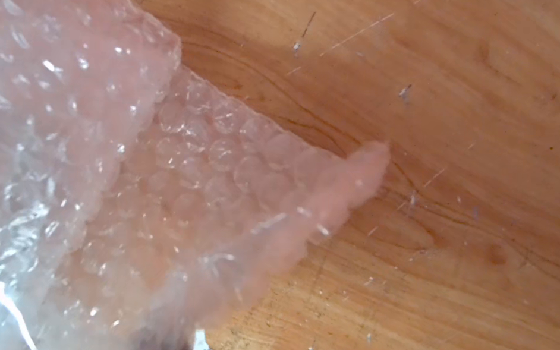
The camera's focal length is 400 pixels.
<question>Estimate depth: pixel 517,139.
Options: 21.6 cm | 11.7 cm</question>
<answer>21.6 cm</answer>
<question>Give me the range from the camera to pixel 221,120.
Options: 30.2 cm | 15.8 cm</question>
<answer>15.8 cm</answer>
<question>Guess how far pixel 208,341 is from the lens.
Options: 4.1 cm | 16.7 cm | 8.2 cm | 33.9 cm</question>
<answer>16.7 cm</answer>
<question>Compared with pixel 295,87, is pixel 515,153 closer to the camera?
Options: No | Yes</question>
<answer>No</answer>
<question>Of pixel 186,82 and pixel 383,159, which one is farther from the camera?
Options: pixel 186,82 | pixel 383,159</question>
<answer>pixel 383,159</answer>
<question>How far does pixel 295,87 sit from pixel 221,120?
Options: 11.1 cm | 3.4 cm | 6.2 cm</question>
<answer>3.4 cm</answer>
